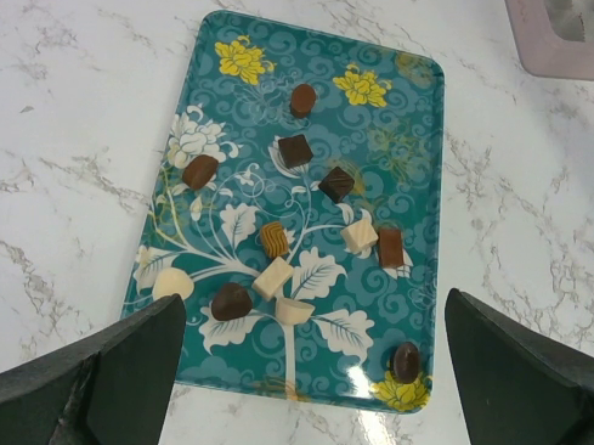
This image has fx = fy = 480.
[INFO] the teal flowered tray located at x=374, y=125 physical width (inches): 10.5
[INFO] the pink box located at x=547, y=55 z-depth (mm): 537
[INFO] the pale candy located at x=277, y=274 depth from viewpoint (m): 0.412
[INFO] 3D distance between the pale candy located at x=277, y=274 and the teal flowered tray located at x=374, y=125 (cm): 19.6
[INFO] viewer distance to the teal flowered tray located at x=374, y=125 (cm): 49.7
